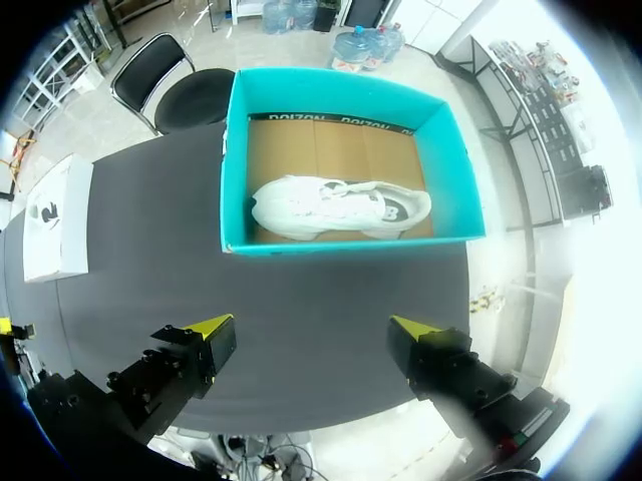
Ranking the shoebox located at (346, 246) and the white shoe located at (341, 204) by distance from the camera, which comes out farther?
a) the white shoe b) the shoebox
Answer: a)
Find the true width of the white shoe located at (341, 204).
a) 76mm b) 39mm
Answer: a)
